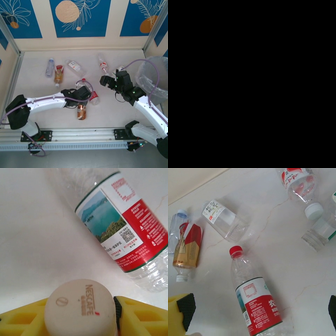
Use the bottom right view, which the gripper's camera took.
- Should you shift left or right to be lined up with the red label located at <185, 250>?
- left
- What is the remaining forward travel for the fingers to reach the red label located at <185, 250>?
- approx. 0.291 meters
